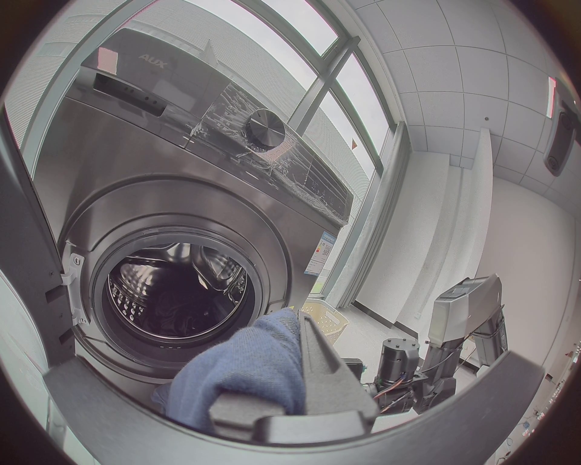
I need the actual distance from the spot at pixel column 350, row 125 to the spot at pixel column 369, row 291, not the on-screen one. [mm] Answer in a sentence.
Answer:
The spot at pixel column 350, row 125 and the spot at pixel column 369, row 291 sit about 2207 mm from each other.
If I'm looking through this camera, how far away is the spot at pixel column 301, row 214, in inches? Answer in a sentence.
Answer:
The spot at pixel column 301, row 214 appears at a camera distance of 11.8 in.
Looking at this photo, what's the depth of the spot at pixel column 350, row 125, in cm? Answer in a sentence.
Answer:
In camera coordinates, the spot at pixel column 350, row 125 has a depth of 140.0 cm.
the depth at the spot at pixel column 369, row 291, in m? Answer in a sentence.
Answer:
The camera sees the spot at pixel column 369, row 291 at a depth of 2.120 m.
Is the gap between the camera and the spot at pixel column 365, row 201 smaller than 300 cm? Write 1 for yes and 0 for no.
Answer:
1
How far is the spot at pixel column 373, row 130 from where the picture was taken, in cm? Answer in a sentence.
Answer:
The distance from the camera to the spot at pixel column 373, row 130 is 167.8 cm.
